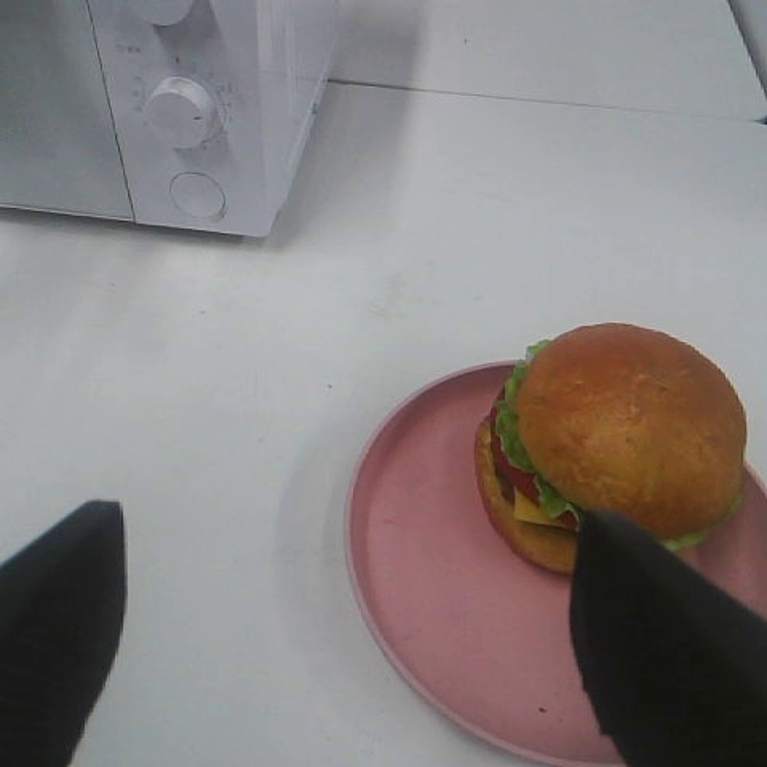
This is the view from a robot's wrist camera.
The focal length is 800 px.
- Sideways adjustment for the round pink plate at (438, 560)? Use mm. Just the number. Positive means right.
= 42
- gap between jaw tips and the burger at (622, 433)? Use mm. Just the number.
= 217
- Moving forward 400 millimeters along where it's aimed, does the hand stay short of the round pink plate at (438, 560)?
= no
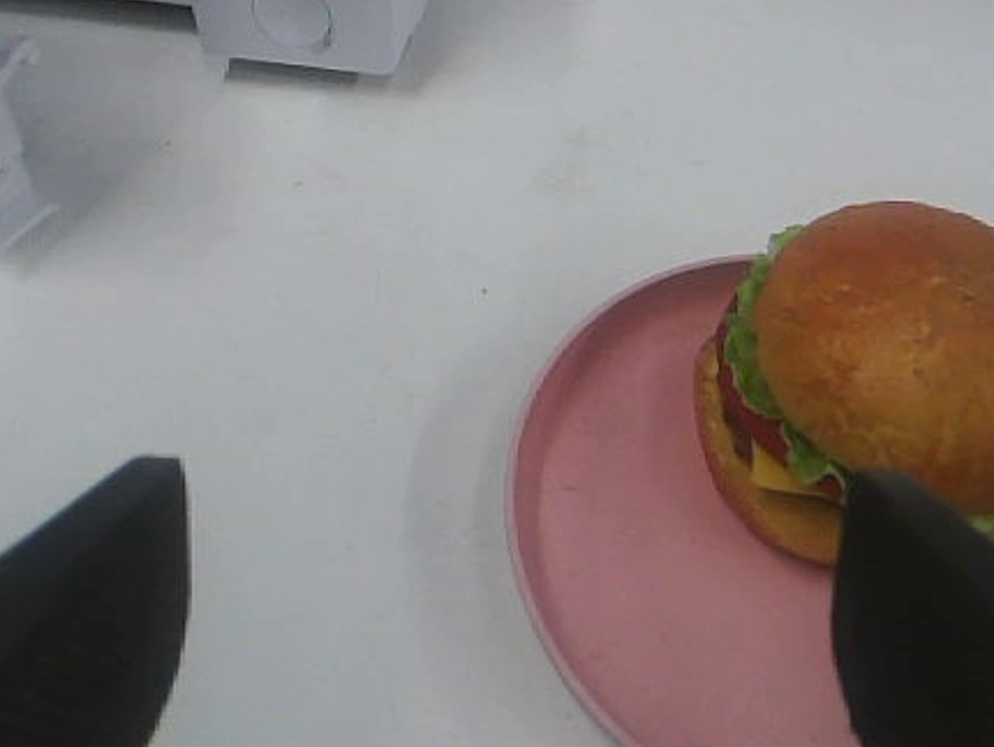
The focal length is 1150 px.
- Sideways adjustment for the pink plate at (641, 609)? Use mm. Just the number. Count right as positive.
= 40
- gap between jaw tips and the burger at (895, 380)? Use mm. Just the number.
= 215
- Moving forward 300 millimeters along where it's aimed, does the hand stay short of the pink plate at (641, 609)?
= no
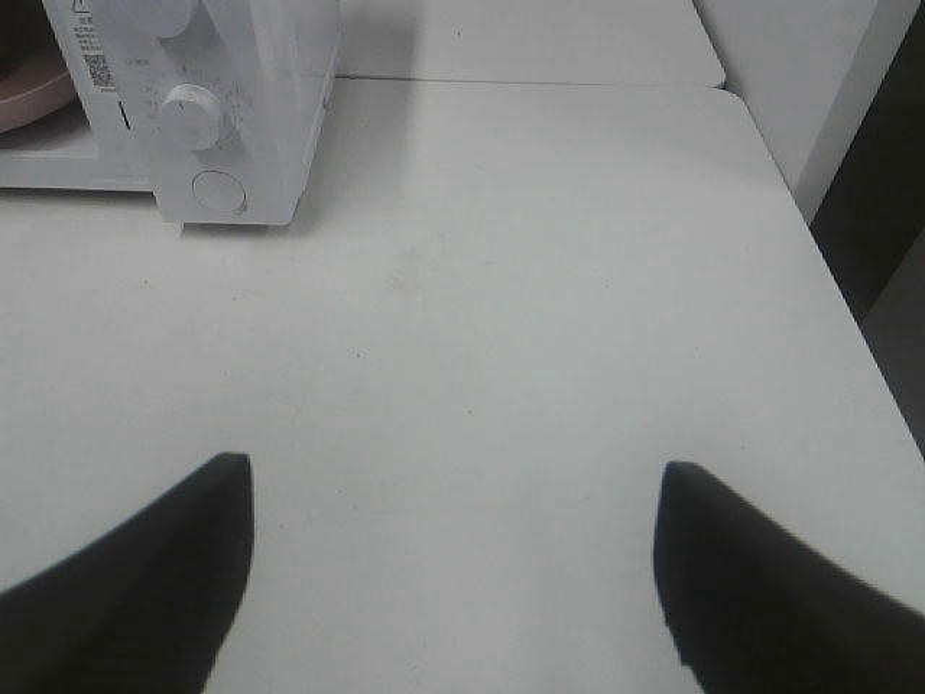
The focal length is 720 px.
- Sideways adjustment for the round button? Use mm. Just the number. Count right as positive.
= -162
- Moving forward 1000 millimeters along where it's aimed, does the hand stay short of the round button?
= no
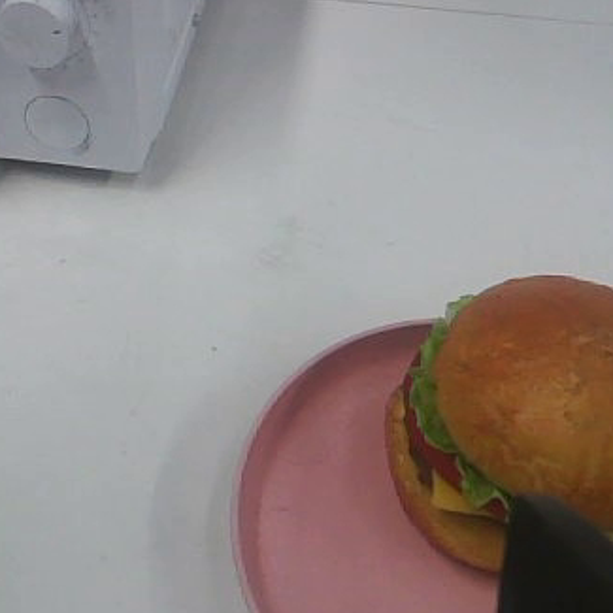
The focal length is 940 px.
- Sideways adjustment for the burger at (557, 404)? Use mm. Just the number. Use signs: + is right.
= 105
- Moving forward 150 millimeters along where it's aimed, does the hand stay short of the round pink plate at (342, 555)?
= yes
